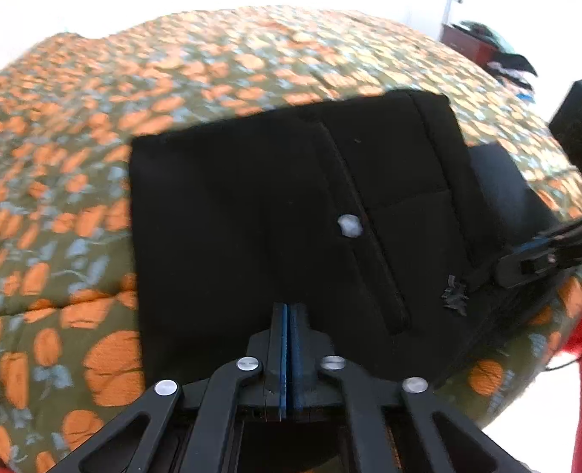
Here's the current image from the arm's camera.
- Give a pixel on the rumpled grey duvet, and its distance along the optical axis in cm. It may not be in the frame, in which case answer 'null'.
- null
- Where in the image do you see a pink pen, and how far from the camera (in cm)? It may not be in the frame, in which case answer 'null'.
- null
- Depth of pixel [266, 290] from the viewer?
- 12.6 cm.
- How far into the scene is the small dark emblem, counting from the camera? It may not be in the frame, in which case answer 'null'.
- 13.0 cm.
